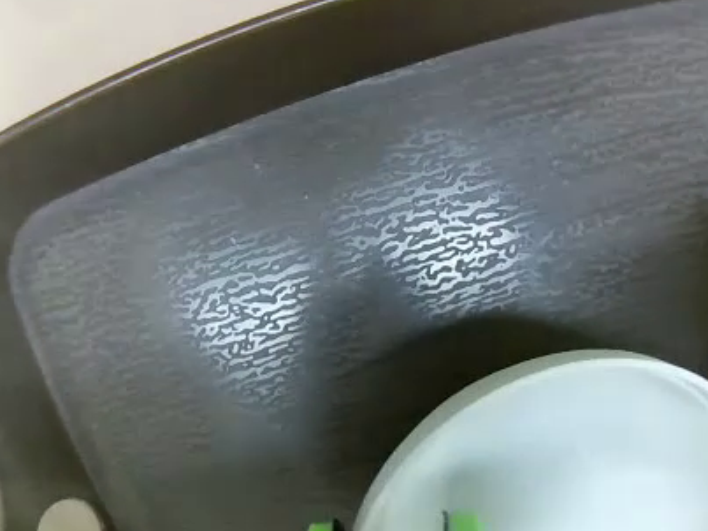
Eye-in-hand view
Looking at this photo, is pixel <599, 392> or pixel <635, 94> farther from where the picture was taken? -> Pixel <635, 94>.
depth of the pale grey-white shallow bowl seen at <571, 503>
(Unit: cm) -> About 15.3 centimeters.
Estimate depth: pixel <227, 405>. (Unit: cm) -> About 17.0 centimeters.
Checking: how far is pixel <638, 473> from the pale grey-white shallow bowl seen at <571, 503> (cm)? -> About 2.0 centimeters.
